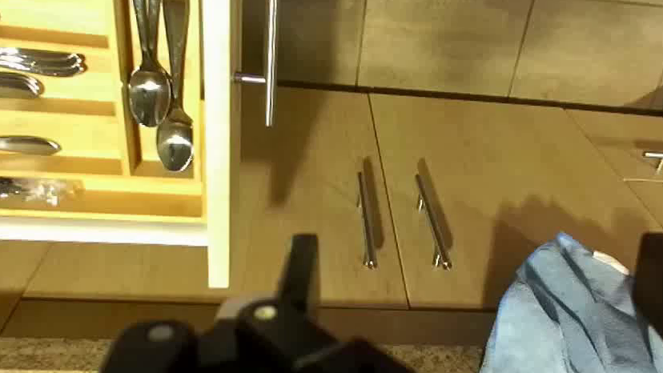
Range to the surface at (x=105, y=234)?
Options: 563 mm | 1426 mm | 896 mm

563 mm

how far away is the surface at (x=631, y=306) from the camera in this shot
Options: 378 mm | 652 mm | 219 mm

652 mm

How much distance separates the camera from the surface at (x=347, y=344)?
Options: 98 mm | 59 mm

98 mm

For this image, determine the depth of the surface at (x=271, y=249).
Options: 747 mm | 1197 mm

747 mm

